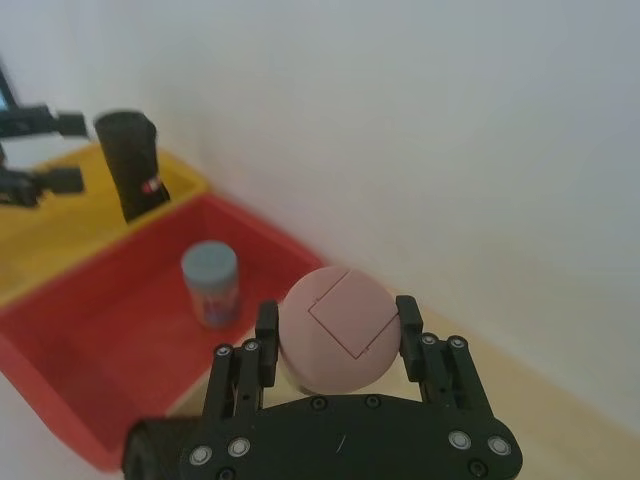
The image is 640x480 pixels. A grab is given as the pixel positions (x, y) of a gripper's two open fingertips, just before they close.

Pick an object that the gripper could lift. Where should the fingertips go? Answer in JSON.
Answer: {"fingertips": [[174, 289], [249, 274]]}

